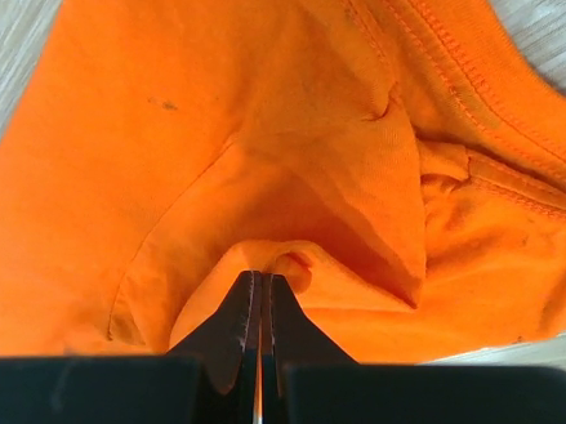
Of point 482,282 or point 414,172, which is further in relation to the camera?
point 482,282

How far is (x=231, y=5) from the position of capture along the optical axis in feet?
0.476

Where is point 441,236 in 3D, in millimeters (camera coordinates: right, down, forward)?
(54, 8, 172)

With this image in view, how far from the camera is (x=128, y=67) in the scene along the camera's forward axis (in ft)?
0.550

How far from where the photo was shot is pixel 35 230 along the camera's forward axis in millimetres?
237

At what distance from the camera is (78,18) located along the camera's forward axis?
6.37 inches

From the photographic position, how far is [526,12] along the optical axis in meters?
0.131

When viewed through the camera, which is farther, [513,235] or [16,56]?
[16,56]

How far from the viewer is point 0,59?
0.619 ft

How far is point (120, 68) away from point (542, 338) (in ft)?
0.589

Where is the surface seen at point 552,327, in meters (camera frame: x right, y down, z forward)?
(0.097, 0.042, 0.183)

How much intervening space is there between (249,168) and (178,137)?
0.028 meters

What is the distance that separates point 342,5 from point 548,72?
0.059 meters

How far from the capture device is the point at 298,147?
0.545ft

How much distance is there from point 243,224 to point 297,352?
4.38 inches

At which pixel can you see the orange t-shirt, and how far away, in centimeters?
[244,106], 16.5 centimeters

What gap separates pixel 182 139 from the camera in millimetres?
181
